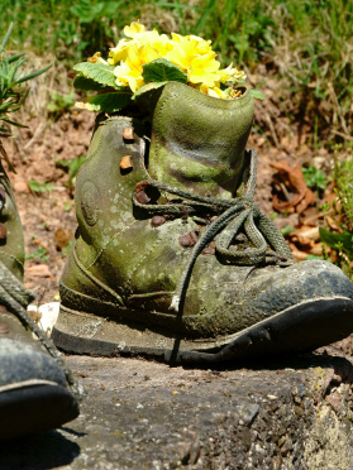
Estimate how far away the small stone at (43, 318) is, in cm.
338.9
